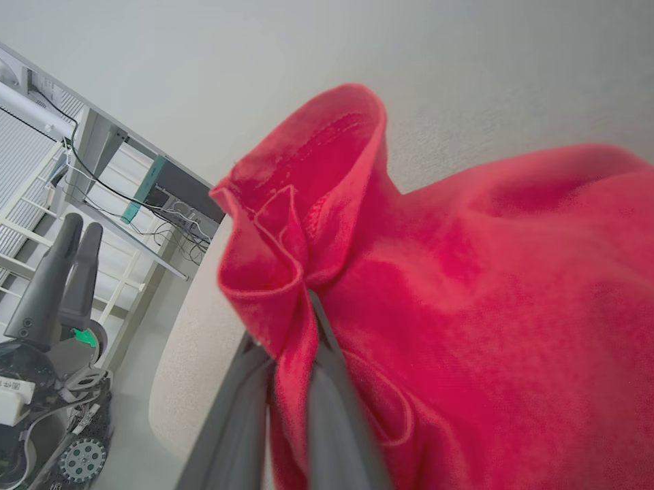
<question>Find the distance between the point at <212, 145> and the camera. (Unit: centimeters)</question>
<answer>89.6 cm</answer>
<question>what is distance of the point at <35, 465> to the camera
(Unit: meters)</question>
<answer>0.164 m</answer>
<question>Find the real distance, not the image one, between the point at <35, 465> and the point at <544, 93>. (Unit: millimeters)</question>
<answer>376 mm</answer>
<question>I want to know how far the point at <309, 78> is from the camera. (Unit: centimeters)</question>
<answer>73.4 cm</answer>
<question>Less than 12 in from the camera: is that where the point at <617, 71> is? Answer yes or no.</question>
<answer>Yes</answer>
